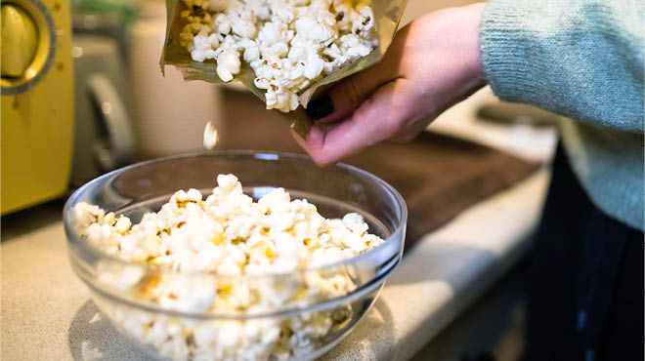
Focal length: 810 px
From the viewpoint of this photo, the brown folded towel is 89.0 cm away.
In the comparison between the point at (144, 148) and the point at (642, 25), the closer to the camera is the point at (642, 25).
The point at (278, 28) is at a depth of 60.1 cm.
